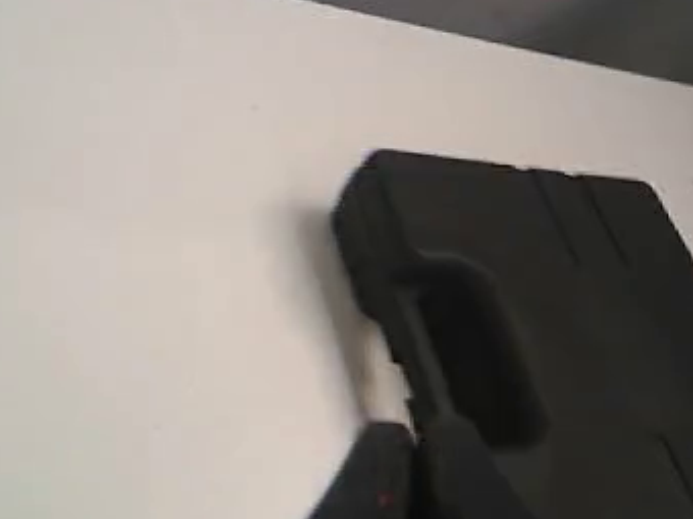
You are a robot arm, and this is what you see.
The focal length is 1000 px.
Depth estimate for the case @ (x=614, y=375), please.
roughly 50.4 centimetres
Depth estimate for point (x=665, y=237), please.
roughly 60.4 centimetres
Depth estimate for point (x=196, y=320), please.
roughly 49.5 centimetres
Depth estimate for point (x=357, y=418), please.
roughly 49.7 centimetres
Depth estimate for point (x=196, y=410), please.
roughly 46.1 centimetres
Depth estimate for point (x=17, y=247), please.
roughly 48.0 centimetres
